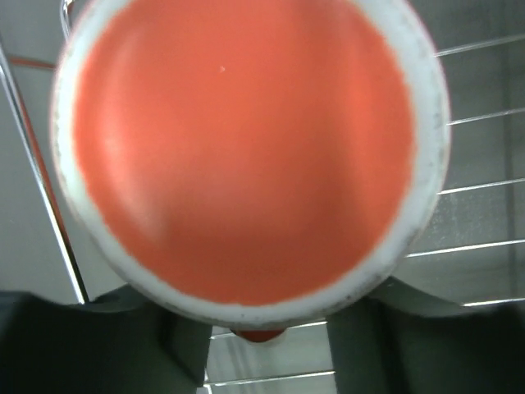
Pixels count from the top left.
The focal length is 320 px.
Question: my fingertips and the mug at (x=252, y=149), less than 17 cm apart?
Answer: Yep

